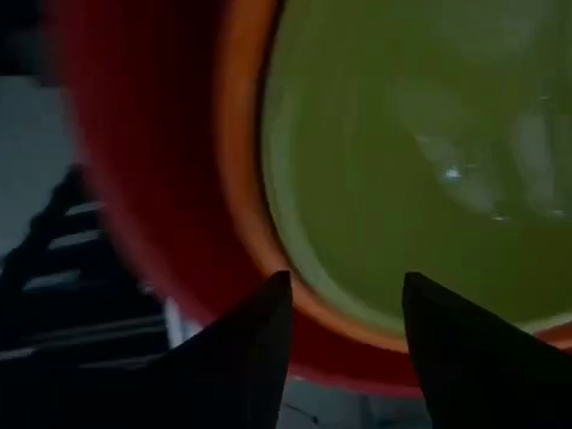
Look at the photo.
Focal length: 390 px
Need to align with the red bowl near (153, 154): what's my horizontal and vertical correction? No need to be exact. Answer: 51 mm to the left, 35 mm up
